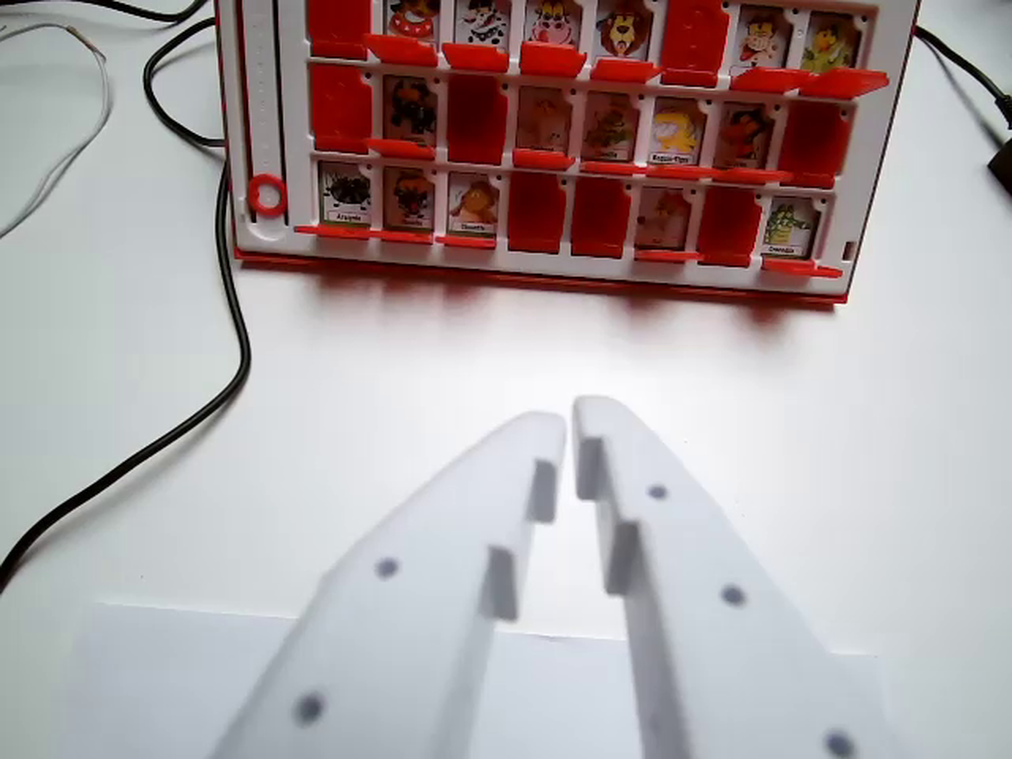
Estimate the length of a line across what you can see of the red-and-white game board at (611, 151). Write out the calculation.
Physical size ≈ 30.6 cm
Edge pixels: (230, 151), (883, 151)
Size in the image = 883 − 230 = 653 px
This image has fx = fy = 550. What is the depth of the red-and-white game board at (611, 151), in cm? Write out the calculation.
Distance from the camera = focal length × physical size ÷ size in the image = 550 × 30.6 ÷ 653 = 25.8 cm
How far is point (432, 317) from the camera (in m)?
0.27
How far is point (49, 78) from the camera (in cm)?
34.4
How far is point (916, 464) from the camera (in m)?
0.24
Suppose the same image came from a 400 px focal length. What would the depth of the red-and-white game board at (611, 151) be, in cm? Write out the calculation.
Distance from the camera = focal length × physical size ÷ size in the image = 400 × 30.6 ÷ 653 = 18.7 cm
